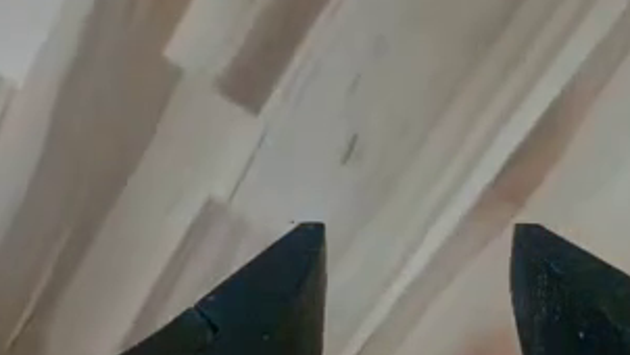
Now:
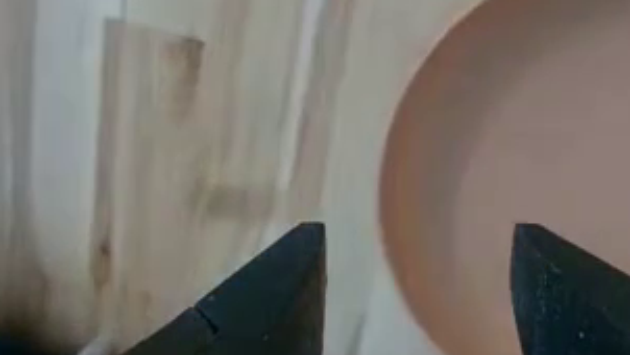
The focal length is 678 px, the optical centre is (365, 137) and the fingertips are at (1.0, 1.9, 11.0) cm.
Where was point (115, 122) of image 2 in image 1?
[177, 282]
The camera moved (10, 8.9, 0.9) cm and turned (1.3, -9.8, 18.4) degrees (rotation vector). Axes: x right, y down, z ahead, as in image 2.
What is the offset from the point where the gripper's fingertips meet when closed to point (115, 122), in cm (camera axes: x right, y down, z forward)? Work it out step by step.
Match in image 1: (177, 282)
Lens distortion: small
Corrected for the turn = (177, 282) rotated by (-1.3, 9.8, -18.4) degrees = (351, 327)
Shift in x = 351 − 115 = 236 px
Pixels from centre = 351 − 365 = -14 px
Depth = (focal length × move right − pixels from centre × move ahead) / shift = (678 × 10 − (-14) × 0.9) / 236 = (6780 − (-12.6)) / 236 = 6792.6 / 236 = 28.8 cm
Right of the camera = (x − centre x) × depth / focal length = (115 − 365) × 28.8 / 678 = -10.6 cm
Down from the camera = (y − centre y) × depth / focal length = (122 − 137) × 28.8 / 678 = -0.6 cm
Offset = (right, down, depth) − fingertips = (-10.6, -0.6, 28.8) − (1.0, 1.9, 11.0) = (-11.6, -2.5, 17.8) cm
Would the fingertips close on that exact spot? no
